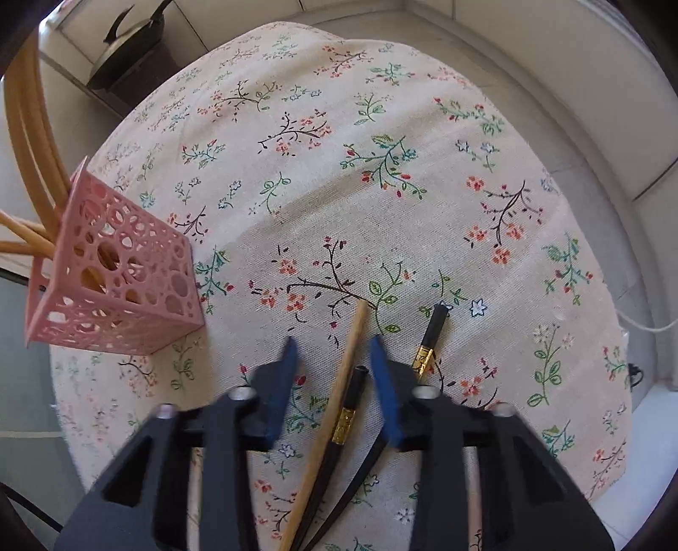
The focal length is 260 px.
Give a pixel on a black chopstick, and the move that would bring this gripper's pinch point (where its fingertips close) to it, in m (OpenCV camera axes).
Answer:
[351, 403], offset (0.007, 0.023, -0.014)

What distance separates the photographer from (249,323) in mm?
139

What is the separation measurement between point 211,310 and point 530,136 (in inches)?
9.90

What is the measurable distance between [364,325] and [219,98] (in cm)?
24.6

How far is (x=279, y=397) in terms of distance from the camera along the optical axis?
8.1cm

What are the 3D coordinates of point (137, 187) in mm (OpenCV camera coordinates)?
(-198, -93, 194)

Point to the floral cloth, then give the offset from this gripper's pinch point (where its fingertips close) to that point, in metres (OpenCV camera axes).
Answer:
[340,169], offset (0.002, -0.103, 0.018)

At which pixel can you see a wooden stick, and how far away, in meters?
(340, 386), 0.119 meters

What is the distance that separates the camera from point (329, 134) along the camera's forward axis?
0.16 m

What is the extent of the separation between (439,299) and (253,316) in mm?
99

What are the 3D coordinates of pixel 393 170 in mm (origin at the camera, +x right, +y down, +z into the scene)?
(35, -65, 142)

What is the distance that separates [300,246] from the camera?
14.3 centimetres

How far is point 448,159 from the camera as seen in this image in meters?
0.14

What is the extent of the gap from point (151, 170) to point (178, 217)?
0.283ft

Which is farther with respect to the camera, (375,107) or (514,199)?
(375,107)

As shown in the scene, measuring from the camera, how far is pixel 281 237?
14.6 centimetres

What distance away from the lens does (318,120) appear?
6.49 inches

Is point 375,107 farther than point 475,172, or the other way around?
point 375,107

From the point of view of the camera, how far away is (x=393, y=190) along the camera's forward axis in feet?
0.46
